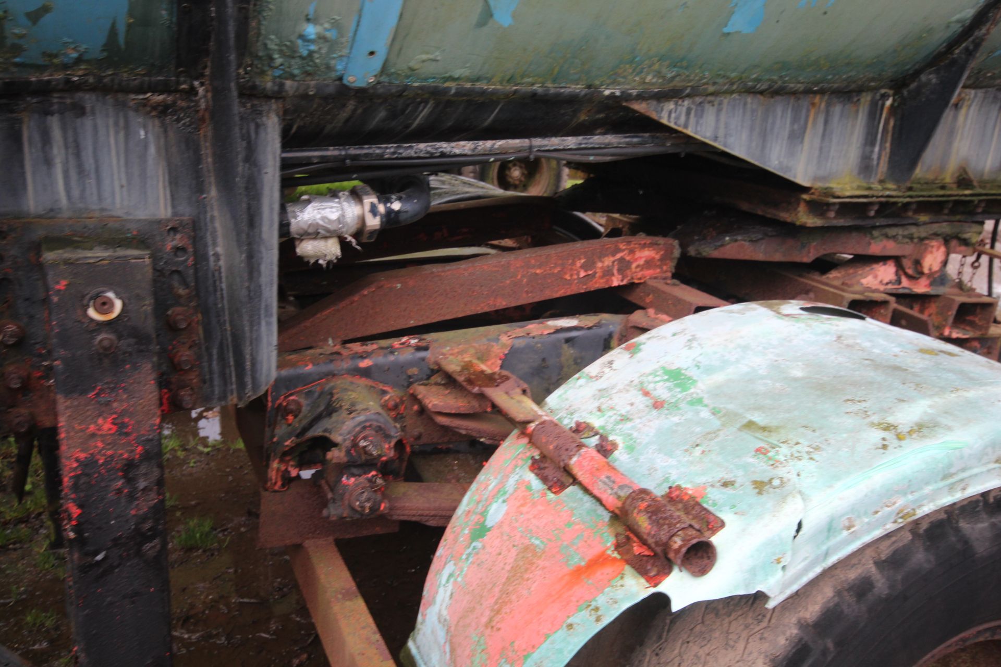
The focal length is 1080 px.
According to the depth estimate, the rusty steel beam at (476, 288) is 2.03 m from the camera.
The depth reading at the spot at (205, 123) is 1.54 m.
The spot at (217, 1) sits 1.46 m from the camera.
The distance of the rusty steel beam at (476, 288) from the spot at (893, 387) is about 0.77 m.
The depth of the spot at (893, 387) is 1.63 m.
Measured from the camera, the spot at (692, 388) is 1.66 m away.
